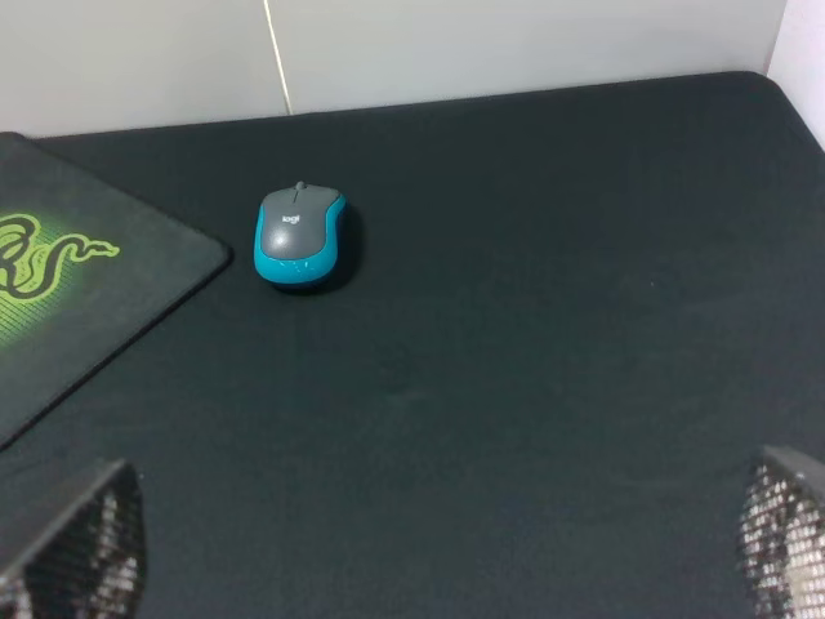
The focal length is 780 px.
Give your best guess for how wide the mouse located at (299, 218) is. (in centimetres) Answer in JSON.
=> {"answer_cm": 5.4}
